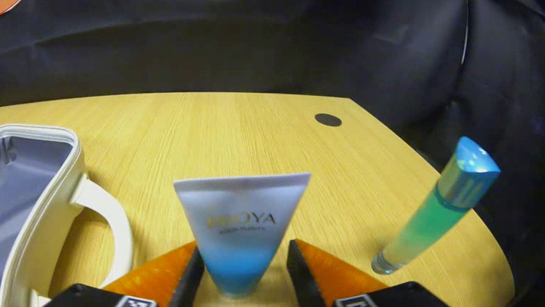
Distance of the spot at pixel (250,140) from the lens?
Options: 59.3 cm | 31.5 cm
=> 31.5 cm
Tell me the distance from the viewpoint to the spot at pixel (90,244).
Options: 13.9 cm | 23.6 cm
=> 13.9 cm
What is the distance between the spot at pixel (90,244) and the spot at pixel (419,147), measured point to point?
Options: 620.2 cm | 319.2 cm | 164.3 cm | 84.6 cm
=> 84.6 cm
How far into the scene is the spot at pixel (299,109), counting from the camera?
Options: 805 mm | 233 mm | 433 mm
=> 433 mm
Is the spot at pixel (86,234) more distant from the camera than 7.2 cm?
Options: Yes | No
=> Yes
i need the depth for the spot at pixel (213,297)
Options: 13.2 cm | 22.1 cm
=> 13.2 cm
